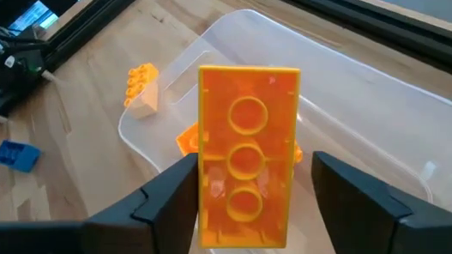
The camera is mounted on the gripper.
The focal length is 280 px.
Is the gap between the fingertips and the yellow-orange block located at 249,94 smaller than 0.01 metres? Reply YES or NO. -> NO
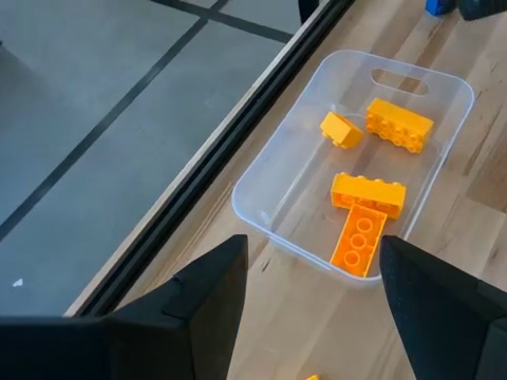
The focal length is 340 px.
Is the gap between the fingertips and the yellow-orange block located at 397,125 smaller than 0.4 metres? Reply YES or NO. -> YES
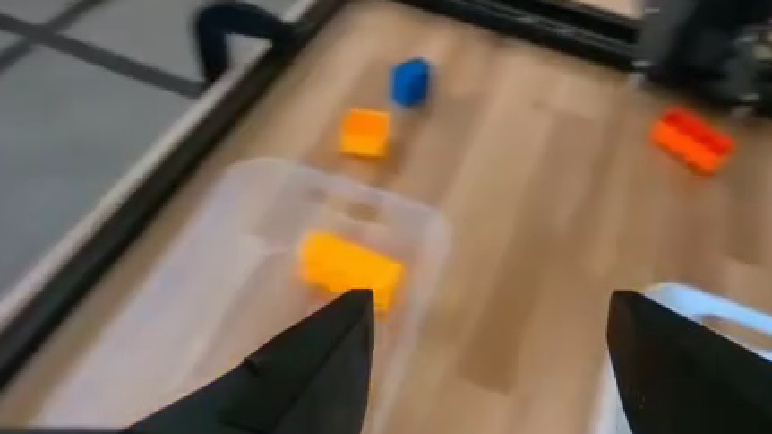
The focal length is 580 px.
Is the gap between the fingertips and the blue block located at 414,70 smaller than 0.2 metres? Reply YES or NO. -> NO
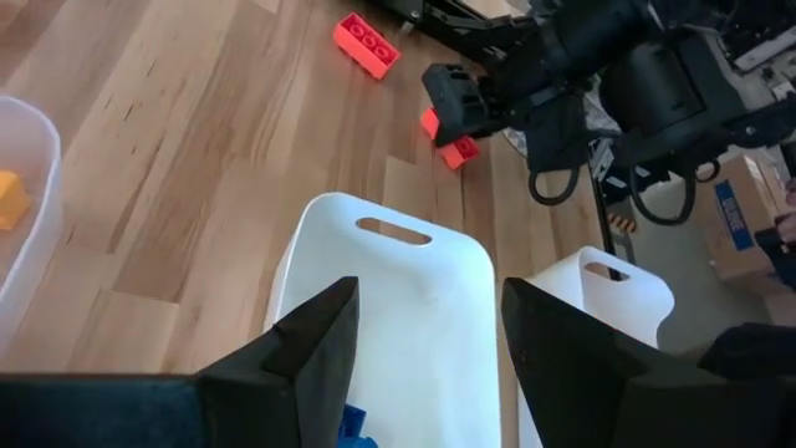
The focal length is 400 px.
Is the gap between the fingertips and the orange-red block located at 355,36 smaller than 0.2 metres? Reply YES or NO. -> NO
